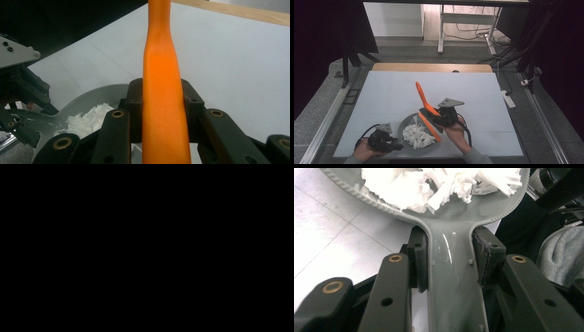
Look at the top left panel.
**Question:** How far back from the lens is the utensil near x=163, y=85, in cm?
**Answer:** around 8.6 centimeters

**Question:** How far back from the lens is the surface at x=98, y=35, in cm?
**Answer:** around 42.6 centimeters

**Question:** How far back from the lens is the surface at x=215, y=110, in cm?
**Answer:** around 7.4 centimeters

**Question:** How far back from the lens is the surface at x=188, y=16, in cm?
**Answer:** around 40.8 centimeters

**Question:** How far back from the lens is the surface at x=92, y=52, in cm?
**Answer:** around 37.4 centimeters

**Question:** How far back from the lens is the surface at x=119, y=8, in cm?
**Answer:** around 54.1 centimeters

